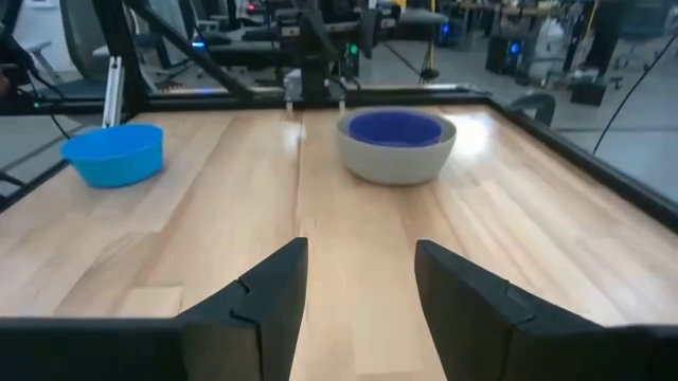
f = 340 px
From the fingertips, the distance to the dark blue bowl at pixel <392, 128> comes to 0.427 meters.
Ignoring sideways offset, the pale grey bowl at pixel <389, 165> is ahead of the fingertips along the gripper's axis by 0.314 meters.
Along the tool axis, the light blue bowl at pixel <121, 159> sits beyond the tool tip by 0.307 meters.
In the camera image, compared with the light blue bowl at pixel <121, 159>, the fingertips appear lower.
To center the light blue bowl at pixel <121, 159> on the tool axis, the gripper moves 0.275 meters to the left and 0.053 meters down.
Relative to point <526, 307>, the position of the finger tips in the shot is higher.
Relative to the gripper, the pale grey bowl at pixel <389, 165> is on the right.
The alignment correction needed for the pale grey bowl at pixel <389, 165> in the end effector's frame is 0.053 meters to the right and 0.063 meters down.
